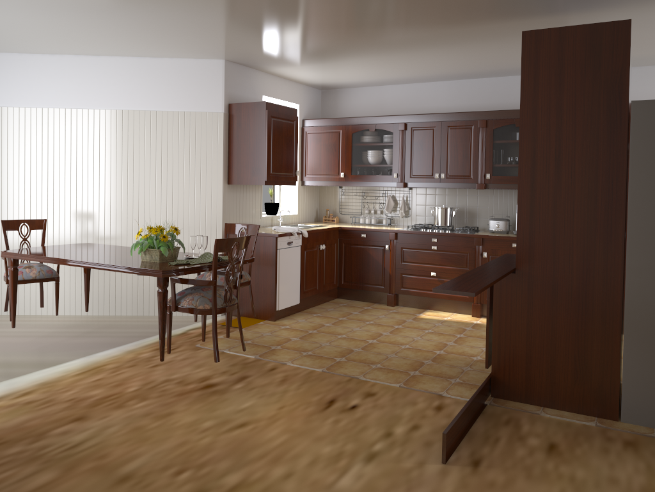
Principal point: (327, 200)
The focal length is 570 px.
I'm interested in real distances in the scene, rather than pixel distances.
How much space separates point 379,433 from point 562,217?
1.57 metres

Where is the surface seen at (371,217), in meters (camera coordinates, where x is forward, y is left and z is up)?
(6.62, -0.52, -0.20)

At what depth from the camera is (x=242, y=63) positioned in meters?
5.56

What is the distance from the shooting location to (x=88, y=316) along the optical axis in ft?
17.5

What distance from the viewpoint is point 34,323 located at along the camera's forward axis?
16.5ft

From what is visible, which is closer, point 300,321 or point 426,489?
point 426,489

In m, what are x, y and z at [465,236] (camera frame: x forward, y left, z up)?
(5.57, -1.36, -0.35)

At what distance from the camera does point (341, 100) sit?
690 centimetres

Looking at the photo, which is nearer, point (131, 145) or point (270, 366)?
point (270, 366)

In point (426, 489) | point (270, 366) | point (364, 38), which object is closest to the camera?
point (426, 489)

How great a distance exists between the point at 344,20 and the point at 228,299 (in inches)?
82.7

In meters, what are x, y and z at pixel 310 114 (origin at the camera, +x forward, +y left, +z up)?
(6.82, 0.20, 1.04)

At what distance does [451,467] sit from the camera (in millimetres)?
2576

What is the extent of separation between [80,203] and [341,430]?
3.58m

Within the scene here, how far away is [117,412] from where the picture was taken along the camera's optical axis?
123 inches

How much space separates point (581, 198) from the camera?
317 centimetres

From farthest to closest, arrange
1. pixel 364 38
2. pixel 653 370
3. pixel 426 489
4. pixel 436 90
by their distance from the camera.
1. pixel 436 90
2. pixel 364 38
3. pixel 653 370
4. pixel 426 489

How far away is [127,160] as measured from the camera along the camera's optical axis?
5351 mm

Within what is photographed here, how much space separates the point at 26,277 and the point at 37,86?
6.44 ft

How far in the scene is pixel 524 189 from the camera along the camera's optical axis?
3.32 metres

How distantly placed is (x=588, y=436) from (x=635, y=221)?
3.80ft

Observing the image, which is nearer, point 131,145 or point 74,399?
point 74,399

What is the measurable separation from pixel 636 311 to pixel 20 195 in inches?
201
